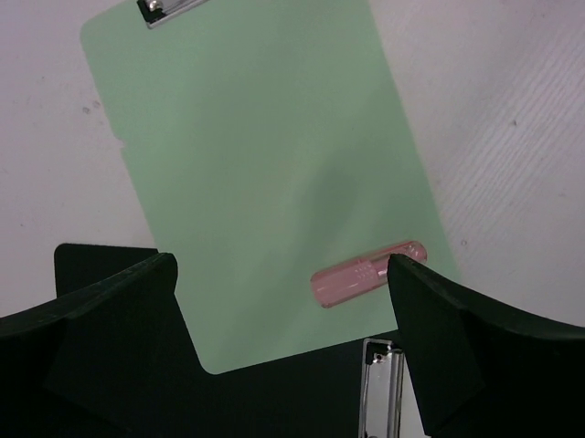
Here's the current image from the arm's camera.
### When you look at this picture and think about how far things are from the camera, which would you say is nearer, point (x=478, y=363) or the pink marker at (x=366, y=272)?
point (x=478, y=363)

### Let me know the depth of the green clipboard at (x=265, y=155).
27.4 cm

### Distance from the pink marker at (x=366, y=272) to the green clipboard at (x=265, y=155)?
11.5 cm

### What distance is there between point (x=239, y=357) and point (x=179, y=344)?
5.5 cm

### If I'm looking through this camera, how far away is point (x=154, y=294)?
12.7 cm

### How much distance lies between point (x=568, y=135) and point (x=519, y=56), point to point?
6.1 cm

